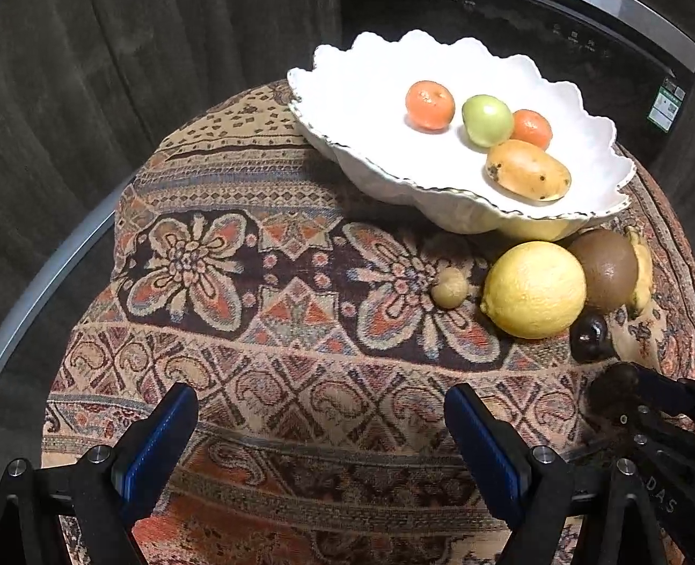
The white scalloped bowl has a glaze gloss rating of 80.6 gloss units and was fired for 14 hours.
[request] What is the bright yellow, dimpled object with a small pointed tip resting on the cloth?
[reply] A lemon
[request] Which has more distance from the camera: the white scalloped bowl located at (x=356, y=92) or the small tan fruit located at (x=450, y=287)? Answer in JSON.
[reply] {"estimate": "white scalloped bowl"}
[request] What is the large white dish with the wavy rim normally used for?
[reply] It is normally used for holding or serving food such as fruit.
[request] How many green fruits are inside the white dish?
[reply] One
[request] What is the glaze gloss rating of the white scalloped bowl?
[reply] The bowl's glaze gloss rating is 80.6 gloss units.
